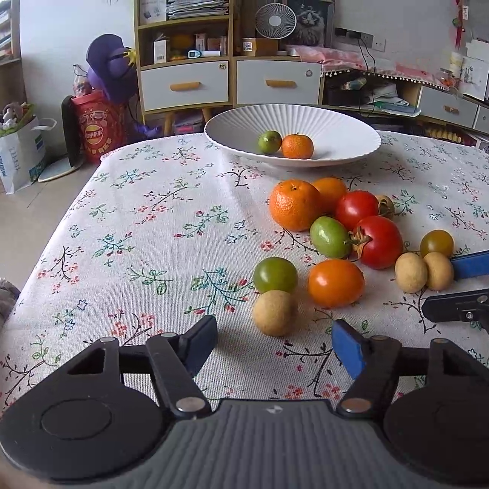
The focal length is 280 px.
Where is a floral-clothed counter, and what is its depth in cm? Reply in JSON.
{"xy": [132, 242], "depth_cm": 21.1}
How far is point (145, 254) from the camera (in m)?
0.202
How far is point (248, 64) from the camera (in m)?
0.915
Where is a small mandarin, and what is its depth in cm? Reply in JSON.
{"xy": [298, 146], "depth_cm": 28.8}
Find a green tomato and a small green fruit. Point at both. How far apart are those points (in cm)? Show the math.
Green tomato: pixel (275, 275), depth ~ 16.6 cm
Small green fruit: pixel (269, 142), depth ~ 29.7 cm
Offset in the image plane ~ 14.0 cm
Depth offset = 29.7 - 16.6 = 13.1 cm
Total distance = sqrt(offset in the image plane**2 + depth offset**2) = sqrt(14.0**2 + 13.1**2) = 19.2 cm
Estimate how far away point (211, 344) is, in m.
0.132
